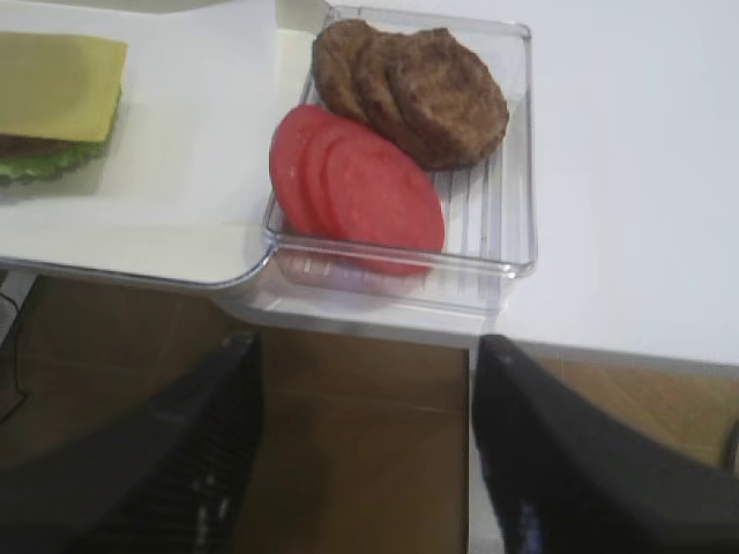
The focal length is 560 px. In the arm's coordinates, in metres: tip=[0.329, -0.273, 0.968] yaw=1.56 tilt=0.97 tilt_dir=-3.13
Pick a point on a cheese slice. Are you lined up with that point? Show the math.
Cheese slice: at (60, 80)
Where the gripper would land if lowered vertically: (379, 508)
Offset right in the picture ≈ -0.185 m
Offset up in the picture ≈ 0.224 m
Picture right, in the arm's axes = (cos(yaw), sin(yaw)) = (cos(1.56), sin(1.56)) = (0.011, 1.000)
Picture up, in the arm's axes = (-sin(yaw), cos(yaw)) = (-1.000, 0.011)
Move = offset right × picture right + offset up × picture up = -0.185 × (0.011, 1.000) + 0.224 × (-1.000, 0.011) = (-0.226, -0.183) m
Goal = tip + move = (0.329, -0.273) + (-0.226, -0.183) = (0.103, -0.456) m
Distance to move = √((-0.226)² + (-0.183)²) = 0.291 m
Lined up (within 0.02 m)? 0.291 ≥ 0.02, so no
